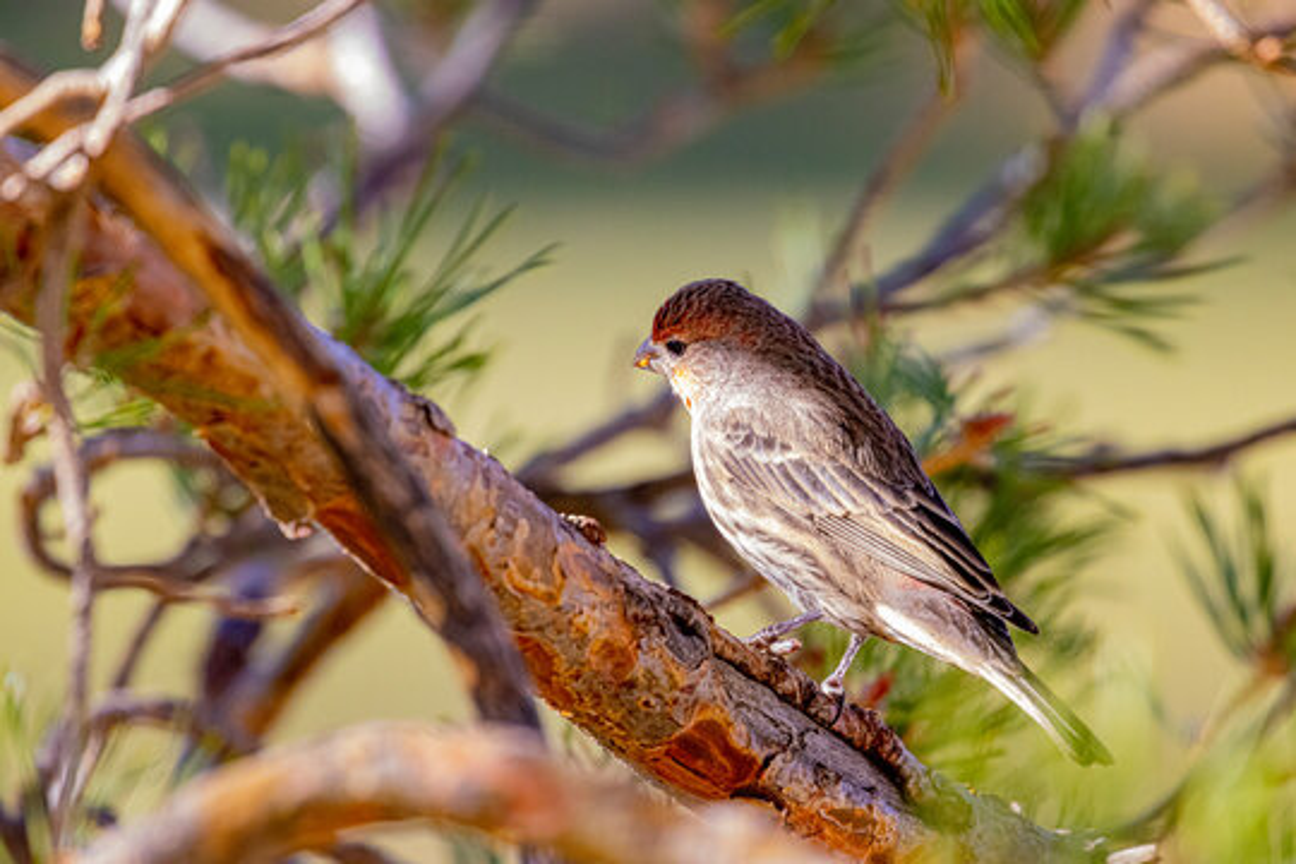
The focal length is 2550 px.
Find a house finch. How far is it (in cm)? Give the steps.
Pixel: (836, 500)
Opposite edges: (668, 303), (1076, 759)
Size in the image = sqrt((1076 - 668)^2 + (759 - 303)^2) = 612 px
Real size: about 13.0 cm
Distance = focal length * real size / size in the image = 2550 * 13.0 / 612 = 54.2 cm
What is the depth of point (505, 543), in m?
0.374
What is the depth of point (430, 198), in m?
0.485
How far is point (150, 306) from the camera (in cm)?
35.6
